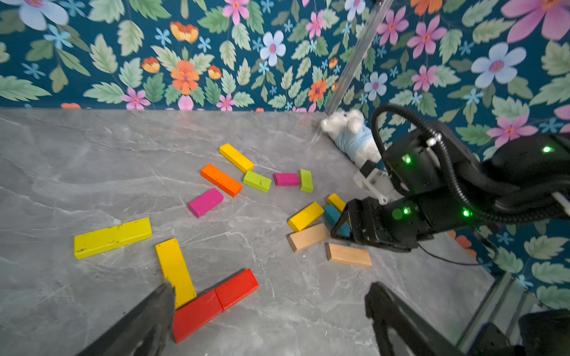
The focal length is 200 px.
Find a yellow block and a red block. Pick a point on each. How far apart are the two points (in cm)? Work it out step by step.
Yellow block: pixel (93, 242), depth ≈ 27.5 cm
Red block: pixel (242, 284), depth ≈ 29.4 cm
Difference across the image ≈ 21.1 cm
Depth difference = 29.4 - 27.5 = 1.9 cm
Distance = √(difference across the image² + depth difference²) = √(21.1² + 1.9²) = 21.2 cm
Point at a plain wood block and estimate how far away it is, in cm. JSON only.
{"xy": [351, 256], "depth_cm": 39.1}
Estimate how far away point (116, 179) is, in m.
0.362
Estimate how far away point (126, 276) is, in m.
0.271
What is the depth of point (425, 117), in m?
0.593
